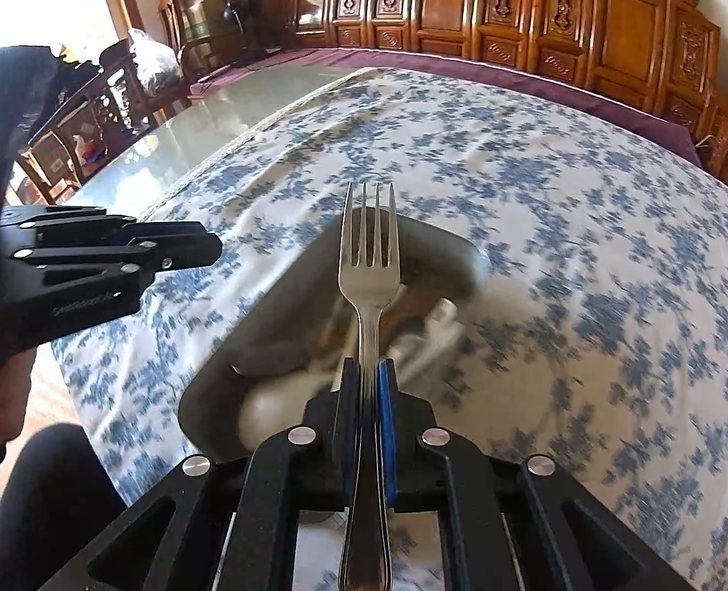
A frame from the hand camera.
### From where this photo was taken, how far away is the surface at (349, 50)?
122.3cm.

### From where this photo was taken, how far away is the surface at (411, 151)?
40.3cm.

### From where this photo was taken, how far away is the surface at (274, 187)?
39.1cm.

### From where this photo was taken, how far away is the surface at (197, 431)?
18.1cm.

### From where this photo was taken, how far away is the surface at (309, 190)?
37.7cm.

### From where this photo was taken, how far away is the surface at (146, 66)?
124.8cm.

